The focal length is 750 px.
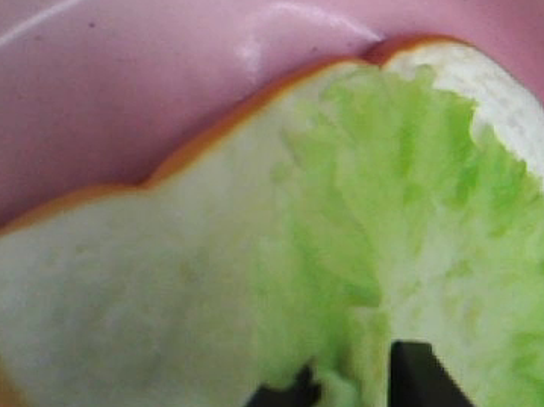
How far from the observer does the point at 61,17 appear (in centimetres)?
14.3

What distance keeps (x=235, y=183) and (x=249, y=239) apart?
0.01 metres

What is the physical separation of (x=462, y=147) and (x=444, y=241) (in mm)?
20

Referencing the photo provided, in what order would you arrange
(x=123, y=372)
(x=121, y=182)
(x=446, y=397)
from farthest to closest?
(x=121, y=182)
(x=123, y=372)
(x=446, y=397)

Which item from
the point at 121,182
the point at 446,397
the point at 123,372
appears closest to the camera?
the point at 446,397

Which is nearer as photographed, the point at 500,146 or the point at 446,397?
the point at 446,397

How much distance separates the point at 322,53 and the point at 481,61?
0.04 metres

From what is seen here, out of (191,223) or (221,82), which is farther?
(221,82)

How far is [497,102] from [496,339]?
0.05 metres

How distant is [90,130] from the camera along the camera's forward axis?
0.15 meters

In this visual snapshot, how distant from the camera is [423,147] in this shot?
0.15 m

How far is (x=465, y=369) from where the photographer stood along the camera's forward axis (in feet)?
0.49

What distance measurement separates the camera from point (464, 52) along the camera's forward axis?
163mm

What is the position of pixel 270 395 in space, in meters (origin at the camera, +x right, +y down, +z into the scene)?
(0.000, 0.025, 0.099)

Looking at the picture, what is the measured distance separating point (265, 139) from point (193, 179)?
0.02m

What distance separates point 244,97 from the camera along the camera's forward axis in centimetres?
16.0

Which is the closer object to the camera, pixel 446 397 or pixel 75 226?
pixel 446 397

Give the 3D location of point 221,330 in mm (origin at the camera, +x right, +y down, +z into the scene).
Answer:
(-9, 22, 134)

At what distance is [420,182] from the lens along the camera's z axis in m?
0.15

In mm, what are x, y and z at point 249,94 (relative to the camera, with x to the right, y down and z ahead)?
(-5, -23, 160)

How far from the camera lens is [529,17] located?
0.17m

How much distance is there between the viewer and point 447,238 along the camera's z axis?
14.9 cm

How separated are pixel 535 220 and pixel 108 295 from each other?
91mm
